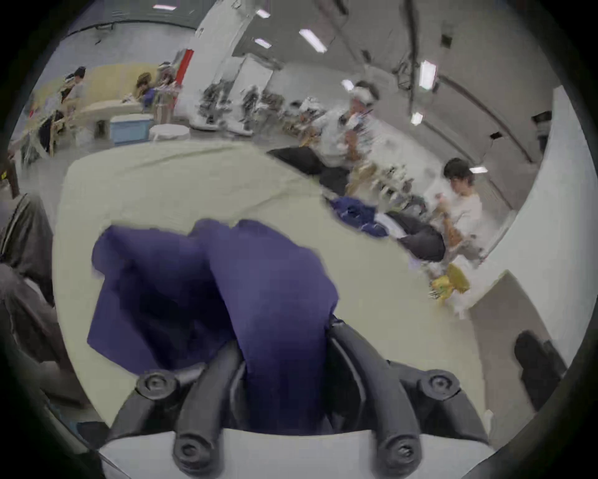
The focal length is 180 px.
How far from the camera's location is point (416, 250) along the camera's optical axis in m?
0.981

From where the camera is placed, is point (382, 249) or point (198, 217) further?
point (382, 249)

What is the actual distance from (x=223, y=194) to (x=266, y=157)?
2.102 feet

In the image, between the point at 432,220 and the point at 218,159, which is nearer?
the point at 218,159

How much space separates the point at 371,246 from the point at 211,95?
12.238ft

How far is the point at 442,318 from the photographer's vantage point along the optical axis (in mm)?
530

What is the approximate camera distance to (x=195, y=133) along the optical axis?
8.147ft

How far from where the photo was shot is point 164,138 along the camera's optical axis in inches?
31.27

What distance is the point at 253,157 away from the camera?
0.907 meters

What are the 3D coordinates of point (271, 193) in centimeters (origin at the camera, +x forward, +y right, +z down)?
(63.6, -10.4, -17.2)

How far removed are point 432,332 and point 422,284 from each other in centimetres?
27.8

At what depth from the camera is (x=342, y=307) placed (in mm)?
371

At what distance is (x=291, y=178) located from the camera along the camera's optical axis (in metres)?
0.874

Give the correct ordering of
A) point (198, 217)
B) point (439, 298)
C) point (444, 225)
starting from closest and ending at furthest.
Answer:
point (198, 217) → point (439, 298) → point (444, 225)

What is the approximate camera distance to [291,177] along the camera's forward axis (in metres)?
0.892

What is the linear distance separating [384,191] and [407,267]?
700.3 centimetres

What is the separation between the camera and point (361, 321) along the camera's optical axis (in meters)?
0.364

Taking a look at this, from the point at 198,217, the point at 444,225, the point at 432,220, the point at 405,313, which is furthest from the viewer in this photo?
the point at 432,220

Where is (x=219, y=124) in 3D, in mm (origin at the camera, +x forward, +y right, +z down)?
(2839, -1616, -2330)

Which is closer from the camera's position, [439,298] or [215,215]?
[215,215]

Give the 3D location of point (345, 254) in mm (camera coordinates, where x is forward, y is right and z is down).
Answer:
(546, 145, 46)

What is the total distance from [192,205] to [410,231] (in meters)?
1.401

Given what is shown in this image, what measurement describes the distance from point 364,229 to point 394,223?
2.312 ft
